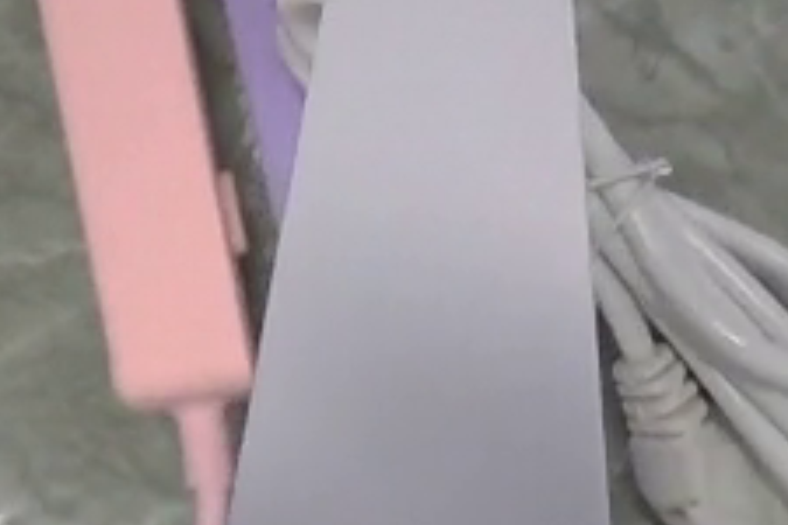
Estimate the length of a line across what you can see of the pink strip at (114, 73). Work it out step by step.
Physical size ~ 2.7 cm
Opposite edges: (59, 85), (193, 58)
Size in the image = sqrt((193 - 59)**2 + (85 - 58)**2) = 137 px
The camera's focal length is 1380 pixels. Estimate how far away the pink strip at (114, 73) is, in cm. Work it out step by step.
Distance from the camera = focal length * physical size / size in the image = 1380 * 2.7 / 137 = 27.2 cm
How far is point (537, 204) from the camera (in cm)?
14.1
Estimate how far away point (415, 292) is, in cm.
13.2
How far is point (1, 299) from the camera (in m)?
0.314
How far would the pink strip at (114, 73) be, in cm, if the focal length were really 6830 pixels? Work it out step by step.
Distance from the camera = focal length * physical size / size in the image = 6830 * 2.7 / 137 = 134.6 cm
